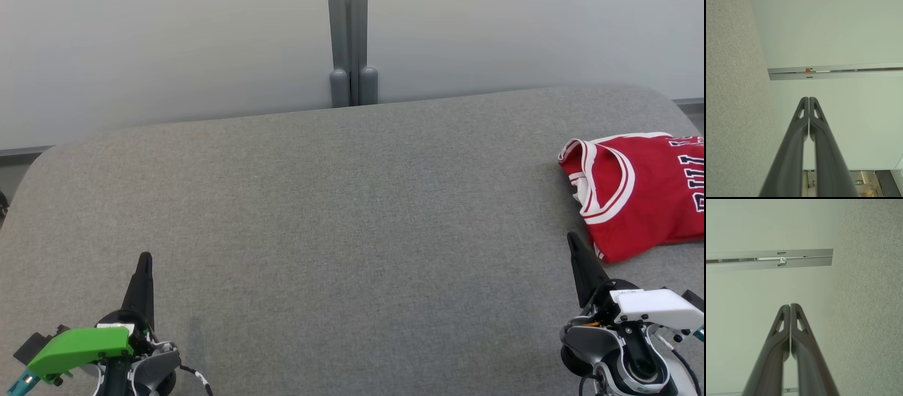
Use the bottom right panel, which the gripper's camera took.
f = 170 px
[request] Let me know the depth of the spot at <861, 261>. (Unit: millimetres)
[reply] About 265 millimetres
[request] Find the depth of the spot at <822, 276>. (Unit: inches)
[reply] About 31.2 inches
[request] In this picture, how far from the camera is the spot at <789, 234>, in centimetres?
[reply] About 67.1 centimetres
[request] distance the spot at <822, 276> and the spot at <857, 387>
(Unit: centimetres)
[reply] About 55.2 centimetres
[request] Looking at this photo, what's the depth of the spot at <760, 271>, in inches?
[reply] About 29.0 inches
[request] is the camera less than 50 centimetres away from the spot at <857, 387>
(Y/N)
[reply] Y
